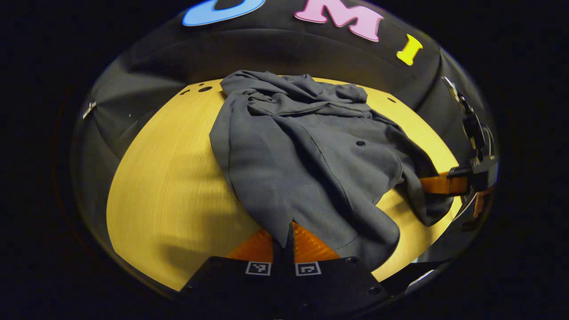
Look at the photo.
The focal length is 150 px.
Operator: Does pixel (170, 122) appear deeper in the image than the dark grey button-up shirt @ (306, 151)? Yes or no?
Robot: Yes.
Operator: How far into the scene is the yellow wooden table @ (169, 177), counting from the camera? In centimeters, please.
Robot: 16 centimeters.
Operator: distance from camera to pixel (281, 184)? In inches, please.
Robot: 6 inches.
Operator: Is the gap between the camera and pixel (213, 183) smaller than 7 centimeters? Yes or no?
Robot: No.
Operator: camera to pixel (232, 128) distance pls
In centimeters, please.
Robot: 19 centimeters.
